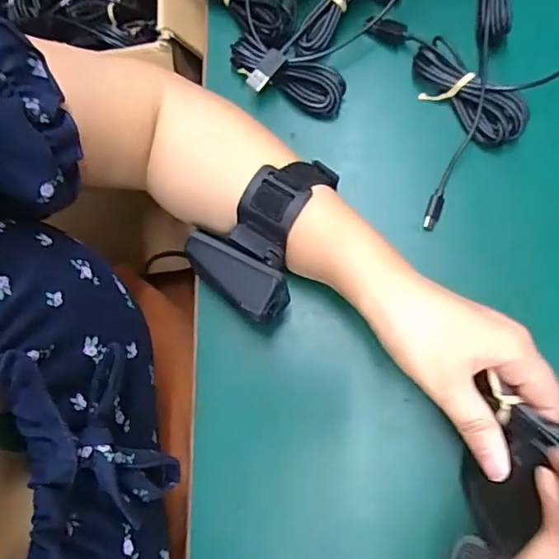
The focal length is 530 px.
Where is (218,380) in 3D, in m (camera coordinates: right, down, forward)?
(-0.043, 0.072, 0.377)

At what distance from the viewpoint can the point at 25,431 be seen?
0.218 metres

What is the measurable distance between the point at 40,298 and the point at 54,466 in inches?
2.94

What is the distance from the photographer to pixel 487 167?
0.415 meters

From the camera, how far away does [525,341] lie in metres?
0.274

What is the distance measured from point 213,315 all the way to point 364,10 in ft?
0.819

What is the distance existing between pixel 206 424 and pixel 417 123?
26.4 cm

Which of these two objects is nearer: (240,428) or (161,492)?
(161,492)

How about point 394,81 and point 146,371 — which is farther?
point 394,81

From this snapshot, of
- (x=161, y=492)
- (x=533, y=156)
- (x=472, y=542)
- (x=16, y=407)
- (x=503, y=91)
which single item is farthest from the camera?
(x=533, y=156)

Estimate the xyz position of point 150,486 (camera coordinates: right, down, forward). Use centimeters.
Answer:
(-6.7, 10.8, 27.7)

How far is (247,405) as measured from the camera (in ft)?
1.220

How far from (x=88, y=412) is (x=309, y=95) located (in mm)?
261

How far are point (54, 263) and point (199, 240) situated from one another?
0.303ft

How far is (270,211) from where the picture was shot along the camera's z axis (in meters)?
0.304

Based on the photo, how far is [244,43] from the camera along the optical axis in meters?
0.388

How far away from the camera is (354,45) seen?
385mm

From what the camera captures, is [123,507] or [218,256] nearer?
[123,507]

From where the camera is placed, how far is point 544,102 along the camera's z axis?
1.235 feet

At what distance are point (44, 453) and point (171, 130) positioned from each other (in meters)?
0.197

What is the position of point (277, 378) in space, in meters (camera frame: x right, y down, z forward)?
(-0.001, 0.068, 0.366)

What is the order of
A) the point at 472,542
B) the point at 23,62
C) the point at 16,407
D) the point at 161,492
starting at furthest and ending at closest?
the point at 472,542, the point at 161,492, the point at 23,62, the point at 16,407

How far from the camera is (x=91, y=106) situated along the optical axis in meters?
0.312
